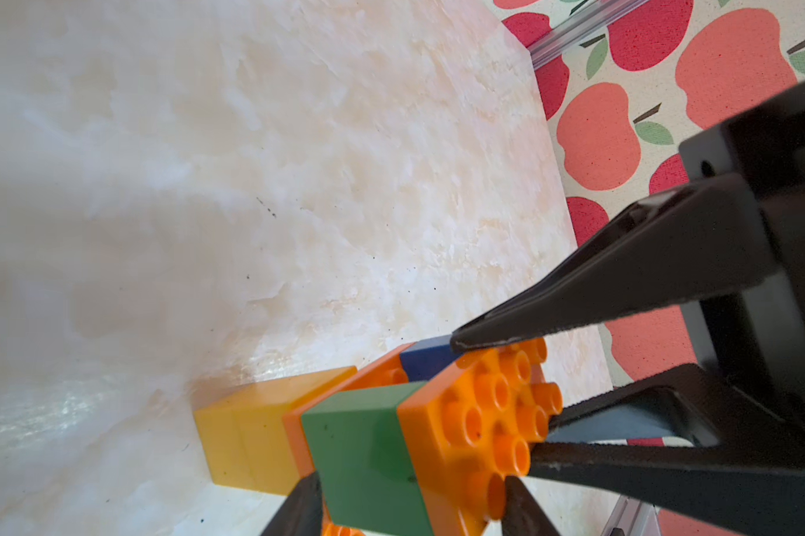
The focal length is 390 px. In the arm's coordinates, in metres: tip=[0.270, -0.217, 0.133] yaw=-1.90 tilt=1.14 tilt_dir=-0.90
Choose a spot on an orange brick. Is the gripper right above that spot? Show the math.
Orange brick: pixel (474, 419)
Where the gripper would land: (392, 489)
Offset right in the image ~ 0.003 m
Offset up in the image ~ 0.015 m
Image right, in the arm's axes = (cos(yaw), sin(yaw)) = (cos(-1.90), sin(-1.90)) = (-0.323, -0.946)
Image up, in the arm's axes = (-sin(yaw), cos(yaw)) = (0.946, -0.323)
Move = offset right * image right + offset up * image up = 0.003 * (-0.323, -0.946) + 0.015 * (0.946, -0.323) = (0.013, -0.008) m
Target = tip + move = (0.270, -0.217) + (0.013, -0.008) = (0.283, -0.225) m
Length of the move = sqrt(0.013**2 + (-0.008)**2) = 0.015 m
Lined up (within 0.02 m)? 0.015 < 0.02, so yes
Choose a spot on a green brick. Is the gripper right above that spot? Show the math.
Green brick: pixel (354, 431)
Where the gripper would land: (392, 489)
Offset right in the image ~ -0.009 m
Offset up in the image ~ 0.013 m
Image right, in the arm's axes = (cos(yaw), sin(yaw)) = (cos(-1.90), sin(-1.90)) = (-0.323, -0.946)
Image up, in the arm's axes = (-sin(yaw), cos(yaw)) = (0.946, -0.323)
Move = offset right * image right + offset up * image up = -0.009 * (-0.323, -0.946) + 0.013 * (0.946, -0.323) = (0.015, 0.004) m
Target = tip + move = (0.270, -0.217) + (0.015, 0.004) = (0.285, -0.213) m
Length of the move = sqrt(0.015**2 + 0.004**2) = 0.016 m
Lined up (within 0.02 m)? 0.016 < 0.02, so yes
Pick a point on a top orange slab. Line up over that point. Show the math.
Top orange slab: pixel (384, 372)
Where the gripper would land: (392, 489)
Offset right in the image ~ 0.020 m, after correcting for the viewing angle (in raw pixels, the point is left of the landing spot)
Offset up in the image ~ 0.032 m
Image right, in the arm's axes = (cos(yaw), sin(yaw)) = (cos(-1.90), sin(-1.90)) = (-0.323, -0.946)
Image up, in the arm's axes = (-sin(yaw), cos(yaw)) = (0.946, -0.323)
Move = offset right * image right + offset up * image up = 0.020 * (-0.323, -0.946) + 0.032 * (0.946, -0.323) = (0.024, -0.029) m
Target = tip + move = (0.270, -0.217) + (0.024, -0.029) = (0.294, -0.246) m
Length of the move = sqrt(0.024**2 + (-0.029)**2) = 0.038 m
Lined up before the move (within 0.02 m)? 0.038 >= 0.02, so no
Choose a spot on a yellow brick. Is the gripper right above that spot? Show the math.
Yellow brick: pixel (240, 428)
Where the gripper would land: (392, 489)
Offset right in the image ~ -0.002 m
Offset up in the image ~ 0.016 m
Image right, in the arm's axes = (cos(yaw), sin(yaw)) = (cos(-1.90), sin(-1.90)) = (-0.323, -0.946)
Image up, in the arm's axes = (-sin(yaw), cos(yaw)) = (0.946, -0.323)
Move = offset right * image right + offset up * image up = -0.002 * (-0.323, -0.946) + 0.016 * (0.946, -0.323) = (0.016, -0.003) m
Target = tip + move = (0.270, -0.217) + (0.016, -0.003) = (0.286, -0.220) m
Length of the move = sqrt(0.016**2 + (-0.003)**2) = 0.016 m
Lined up (within 0.02 m)? 0.016 < 0.02, so yes
